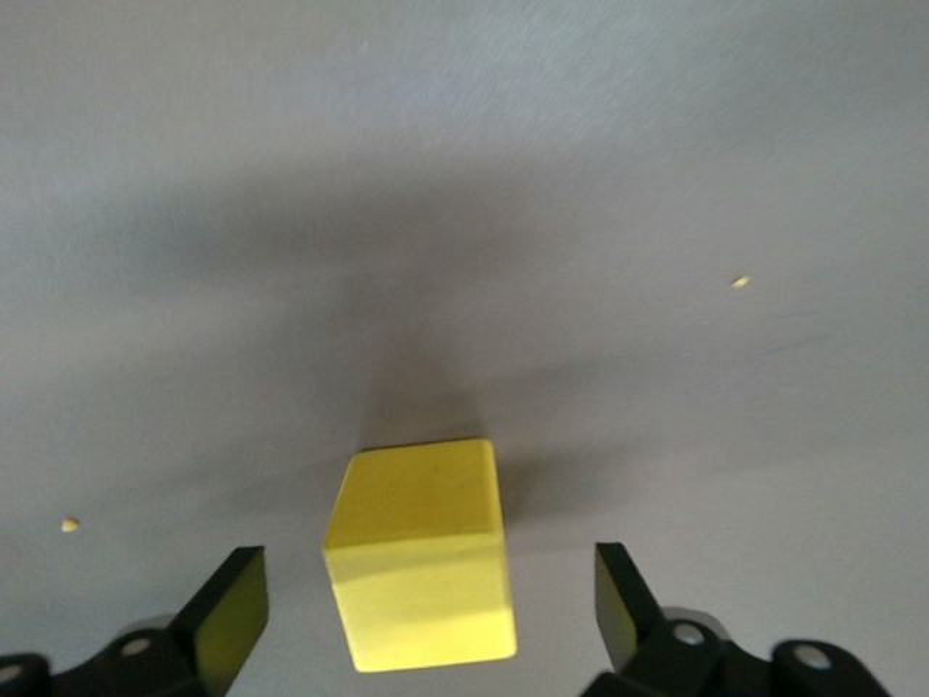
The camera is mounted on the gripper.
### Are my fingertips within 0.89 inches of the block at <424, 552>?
Yes.

